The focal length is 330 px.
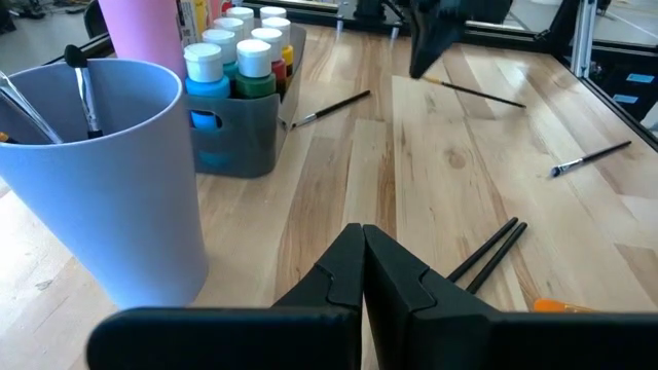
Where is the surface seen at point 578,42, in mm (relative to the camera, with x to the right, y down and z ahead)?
(433, -254, 575)

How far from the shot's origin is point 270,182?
0.982 ft

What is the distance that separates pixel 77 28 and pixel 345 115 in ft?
12.646

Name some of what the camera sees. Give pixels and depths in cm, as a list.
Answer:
- tray [242, 144]: 27.2 cm
- purple cup [113, 174]: 12.3 cm

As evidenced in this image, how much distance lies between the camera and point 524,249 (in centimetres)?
26.3

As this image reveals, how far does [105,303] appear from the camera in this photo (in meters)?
0.203

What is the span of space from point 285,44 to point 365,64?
0.791ft

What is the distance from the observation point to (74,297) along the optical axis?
8.06 inches

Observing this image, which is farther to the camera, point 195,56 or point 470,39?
point 470,39

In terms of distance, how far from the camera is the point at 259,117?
0.260 m

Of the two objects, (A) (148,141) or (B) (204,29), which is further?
(B) (204,29)

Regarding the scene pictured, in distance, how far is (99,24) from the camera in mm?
521

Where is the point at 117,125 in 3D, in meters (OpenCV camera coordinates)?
(-0.113, -0.033, 0.174)

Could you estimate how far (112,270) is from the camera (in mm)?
162

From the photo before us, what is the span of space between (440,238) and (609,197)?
0.194 m

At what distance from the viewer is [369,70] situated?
51.3 centimetres

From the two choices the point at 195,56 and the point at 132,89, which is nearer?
the point at 132,89

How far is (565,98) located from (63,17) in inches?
171.41
